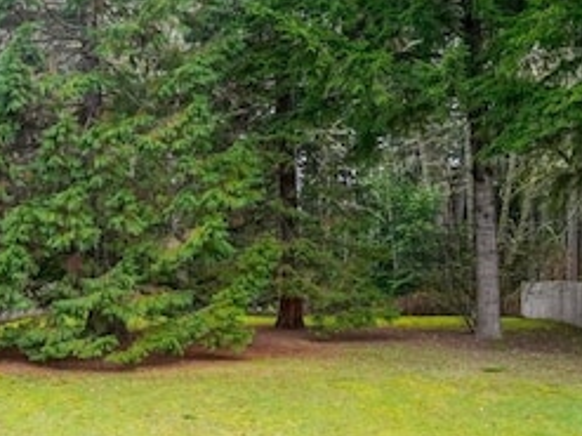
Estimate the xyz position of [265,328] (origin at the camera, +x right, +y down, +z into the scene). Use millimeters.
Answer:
(-638, 2602, 19734)

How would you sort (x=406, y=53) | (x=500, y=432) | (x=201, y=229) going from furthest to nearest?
(x=406, y=53)
(x=201, y=229)
(x=500, y=432)

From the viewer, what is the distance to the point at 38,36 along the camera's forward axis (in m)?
14.3

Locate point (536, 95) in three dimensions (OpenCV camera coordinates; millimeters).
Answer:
(3670, -1823, 14035)

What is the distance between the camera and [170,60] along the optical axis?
48.4 ft

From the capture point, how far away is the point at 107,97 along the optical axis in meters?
14.6

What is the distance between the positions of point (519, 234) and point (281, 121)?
364 inches

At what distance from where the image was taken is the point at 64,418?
30.8 feet

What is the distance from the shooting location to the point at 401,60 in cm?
1664

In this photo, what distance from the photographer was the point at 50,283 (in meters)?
14.2

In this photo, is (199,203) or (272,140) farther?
(272,140)

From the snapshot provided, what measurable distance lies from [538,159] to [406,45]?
4045mm

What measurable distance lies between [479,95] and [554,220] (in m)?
10.8

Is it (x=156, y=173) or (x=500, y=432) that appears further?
(x=156, y=173)

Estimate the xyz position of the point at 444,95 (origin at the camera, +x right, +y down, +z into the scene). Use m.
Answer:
(2.49, -2.01, 15.12)

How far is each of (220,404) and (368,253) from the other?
26.8ft

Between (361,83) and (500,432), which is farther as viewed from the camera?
(361,83)

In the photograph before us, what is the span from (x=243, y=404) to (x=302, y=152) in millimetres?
9420

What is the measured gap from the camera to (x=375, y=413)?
9.97m

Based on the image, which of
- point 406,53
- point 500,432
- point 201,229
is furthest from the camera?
point 406,53

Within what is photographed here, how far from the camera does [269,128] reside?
17603mm

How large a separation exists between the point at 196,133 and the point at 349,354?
4.77 metres

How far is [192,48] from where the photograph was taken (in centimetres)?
1607
